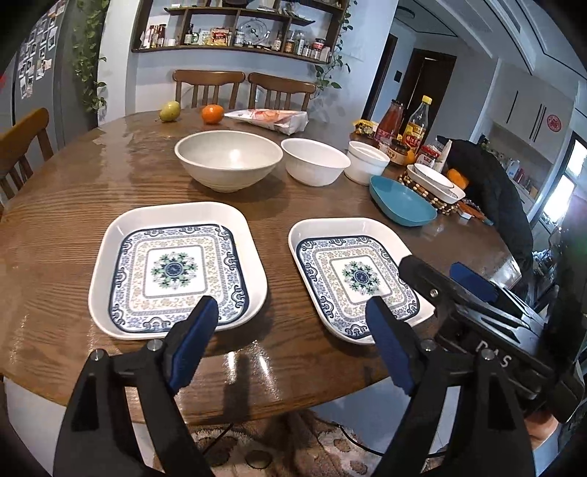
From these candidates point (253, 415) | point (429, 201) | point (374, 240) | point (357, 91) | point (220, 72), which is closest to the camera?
point (253, 415)

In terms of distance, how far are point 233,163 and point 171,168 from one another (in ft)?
0.335

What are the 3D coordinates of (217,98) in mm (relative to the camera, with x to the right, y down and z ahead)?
(-470, -854, 1106)

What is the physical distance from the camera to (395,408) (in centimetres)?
73.7

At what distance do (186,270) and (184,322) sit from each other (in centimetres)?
10.5

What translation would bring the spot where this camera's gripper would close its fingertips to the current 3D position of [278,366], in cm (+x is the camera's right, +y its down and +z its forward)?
(-1.2, 5.6, 1.2)

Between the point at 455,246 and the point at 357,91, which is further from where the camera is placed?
the point at 357,91

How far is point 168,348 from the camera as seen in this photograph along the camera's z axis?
0.225ft

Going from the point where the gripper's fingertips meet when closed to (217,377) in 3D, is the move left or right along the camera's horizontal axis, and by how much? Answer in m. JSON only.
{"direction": "left", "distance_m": 0.053}

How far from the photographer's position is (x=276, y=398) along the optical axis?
0.125 metres

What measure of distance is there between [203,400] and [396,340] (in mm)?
124

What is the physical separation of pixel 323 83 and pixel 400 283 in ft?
5.081

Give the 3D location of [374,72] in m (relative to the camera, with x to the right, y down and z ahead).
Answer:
(0.627, -1.313, 1.321)

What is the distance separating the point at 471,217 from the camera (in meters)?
0.491

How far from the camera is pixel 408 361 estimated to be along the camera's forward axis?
0.212 feet

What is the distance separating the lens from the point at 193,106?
1087 millimetres

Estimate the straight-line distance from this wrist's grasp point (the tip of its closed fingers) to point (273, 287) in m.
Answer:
0.067

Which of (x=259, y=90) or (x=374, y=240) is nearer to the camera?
(x=374, y=240)

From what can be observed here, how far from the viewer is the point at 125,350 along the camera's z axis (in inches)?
4.53

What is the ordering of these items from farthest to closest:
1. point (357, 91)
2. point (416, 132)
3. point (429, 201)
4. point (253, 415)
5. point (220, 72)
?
point (357, 91), point (220, 72), point (416, 132), point (429, 201), point (253, 415)

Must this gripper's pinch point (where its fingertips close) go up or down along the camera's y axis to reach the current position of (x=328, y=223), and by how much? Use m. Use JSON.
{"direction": "up", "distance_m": 0.053}

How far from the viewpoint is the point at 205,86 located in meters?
1.038

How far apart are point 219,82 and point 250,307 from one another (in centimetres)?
135.9

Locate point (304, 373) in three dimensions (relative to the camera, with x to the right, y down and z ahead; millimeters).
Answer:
(7, 97, 143)

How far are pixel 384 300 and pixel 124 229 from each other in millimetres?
276

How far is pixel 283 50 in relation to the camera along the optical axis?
1020 mm
